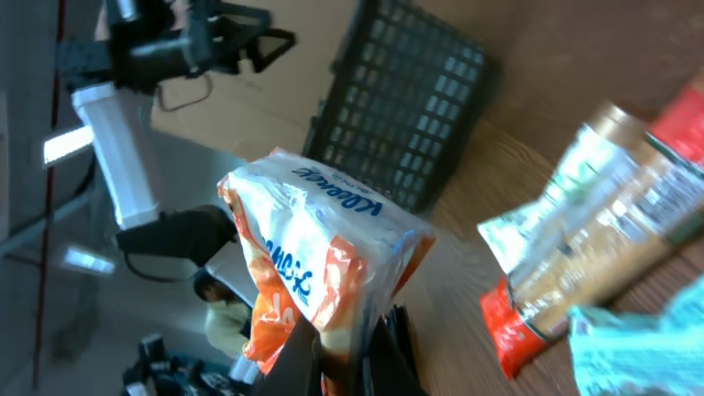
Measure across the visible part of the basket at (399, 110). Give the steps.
Real size ≈ 27.4 cm
Edge pixels: (332, 71), (468, 134)
Apparent size = √((468 − 332)² + (134 − 71)²) = 150 px
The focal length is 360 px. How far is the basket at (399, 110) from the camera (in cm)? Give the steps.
Depth = focal length × real size / apparent size = 360 × 27.4 / 150 = 65.8 cm
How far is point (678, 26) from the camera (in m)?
0.33
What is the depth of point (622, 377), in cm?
23.3
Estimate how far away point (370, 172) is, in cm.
65.9
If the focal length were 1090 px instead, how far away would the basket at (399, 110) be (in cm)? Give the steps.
Depth = focal length × real size / apparent size = 1090 × 27.4 / 150 = 199.1 cm
